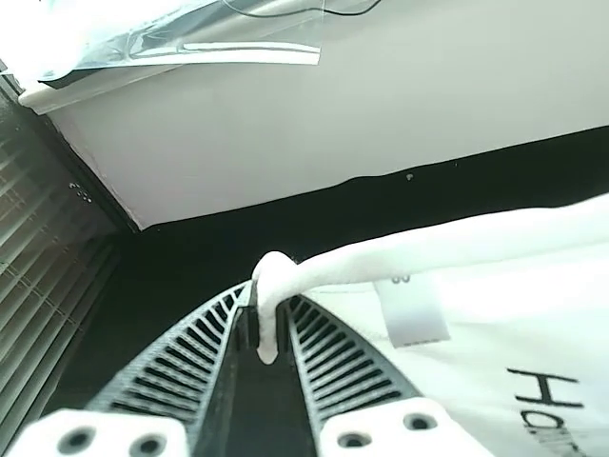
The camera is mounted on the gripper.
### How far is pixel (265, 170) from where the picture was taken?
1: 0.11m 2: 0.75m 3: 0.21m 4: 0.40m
2

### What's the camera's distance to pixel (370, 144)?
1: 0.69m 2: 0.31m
1

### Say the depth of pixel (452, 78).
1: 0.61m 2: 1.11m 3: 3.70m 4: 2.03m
1

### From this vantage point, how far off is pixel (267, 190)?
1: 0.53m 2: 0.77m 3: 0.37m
2

